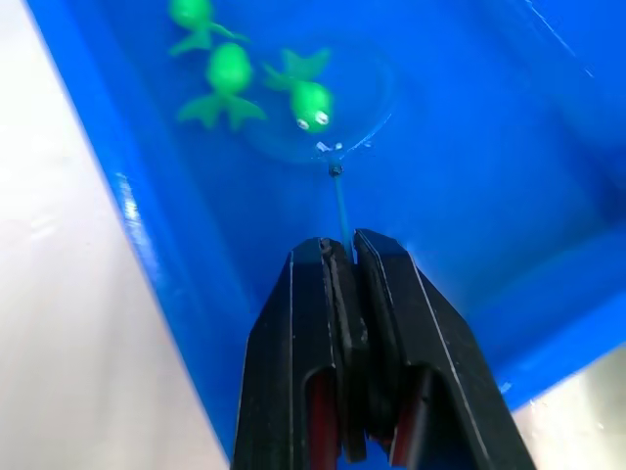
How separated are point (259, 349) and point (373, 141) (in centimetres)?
10.7

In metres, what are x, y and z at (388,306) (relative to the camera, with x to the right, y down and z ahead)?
(0.012, 0.012, 0.063)

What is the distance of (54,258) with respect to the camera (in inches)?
6.21

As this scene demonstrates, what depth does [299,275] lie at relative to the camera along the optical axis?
72mm

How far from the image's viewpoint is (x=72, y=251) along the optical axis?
6.21 inches

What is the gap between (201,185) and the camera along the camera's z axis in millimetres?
143

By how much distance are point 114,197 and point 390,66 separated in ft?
0.385

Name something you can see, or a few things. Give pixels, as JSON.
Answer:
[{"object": "little net", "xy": [317, 103]}]

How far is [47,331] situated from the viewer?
150 mm

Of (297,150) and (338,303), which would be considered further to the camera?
(297,150)

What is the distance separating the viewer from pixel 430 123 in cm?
15.0

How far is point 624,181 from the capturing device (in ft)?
0.479

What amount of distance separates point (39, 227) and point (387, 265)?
15.9cm

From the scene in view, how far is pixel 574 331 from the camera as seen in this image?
87 mm

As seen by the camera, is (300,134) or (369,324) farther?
(300,134)

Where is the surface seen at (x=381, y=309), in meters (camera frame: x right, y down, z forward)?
(0.011, 0.013, 0.064)

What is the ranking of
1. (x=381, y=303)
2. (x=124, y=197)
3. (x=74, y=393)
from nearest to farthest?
(x=381, y=303) → (x=124, y=197) → (x=74, y=393)

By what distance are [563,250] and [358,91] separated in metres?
0.098
